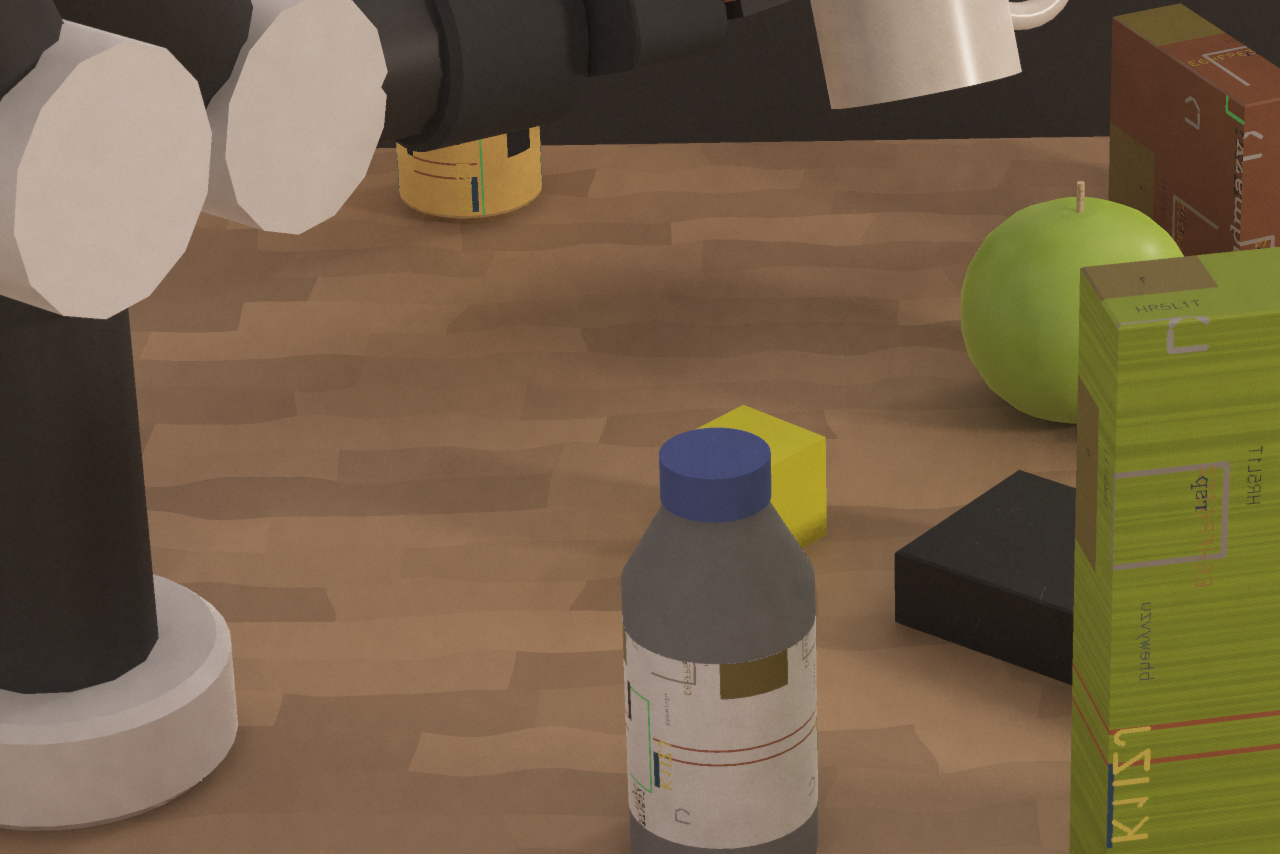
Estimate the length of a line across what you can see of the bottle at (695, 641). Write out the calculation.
Real span ≈ 5.2 cm
Opposite edges: (623, 643), (815, 639)
Apparent span = √((815 - 623)² + (643 - 639)²) = 192 px
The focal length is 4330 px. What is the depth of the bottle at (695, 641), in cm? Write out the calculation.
Distance = focal length × real span / apparent span = 4330 × 5.2 / 192 = 117.3 cm
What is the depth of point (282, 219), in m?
1.349
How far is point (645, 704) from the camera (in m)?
1.173
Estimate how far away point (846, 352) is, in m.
1.487
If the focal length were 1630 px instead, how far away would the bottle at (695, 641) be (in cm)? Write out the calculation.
Distance = focal length × real span / apparent span = 1630 × 5.2 / 192 = 44.1 cm
